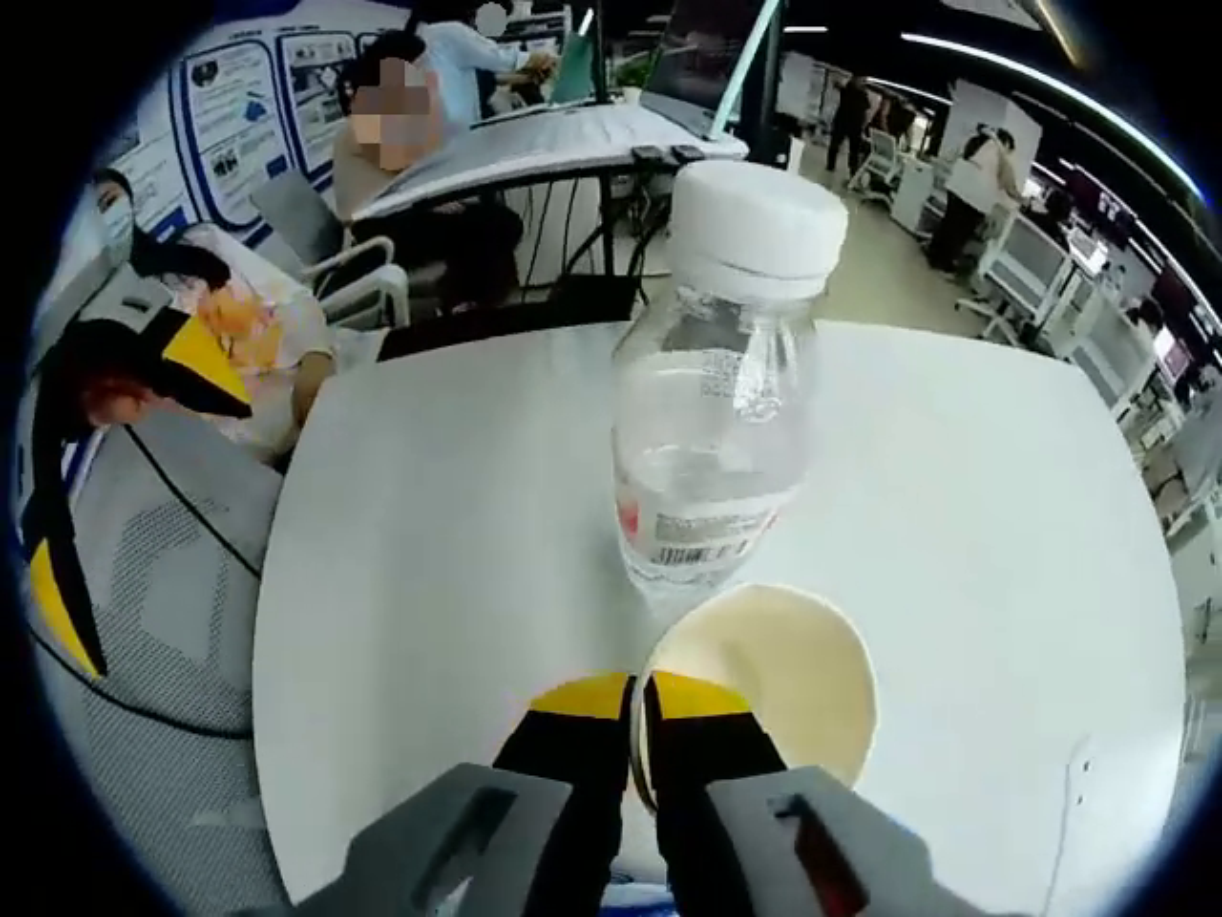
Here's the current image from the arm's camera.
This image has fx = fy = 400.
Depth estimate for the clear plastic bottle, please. 7.7cm
